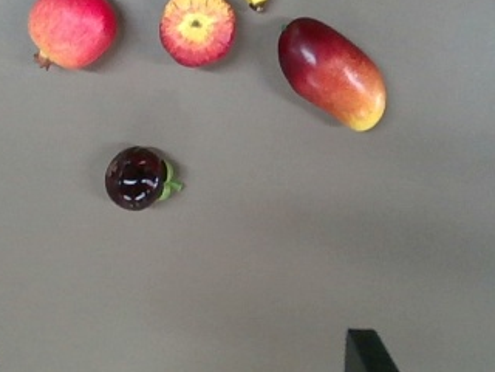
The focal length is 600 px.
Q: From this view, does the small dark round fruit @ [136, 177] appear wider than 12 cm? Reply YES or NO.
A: NO
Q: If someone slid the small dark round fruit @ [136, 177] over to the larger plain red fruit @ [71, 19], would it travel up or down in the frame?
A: up
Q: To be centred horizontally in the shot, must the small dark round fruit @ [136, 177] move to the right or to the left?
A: right
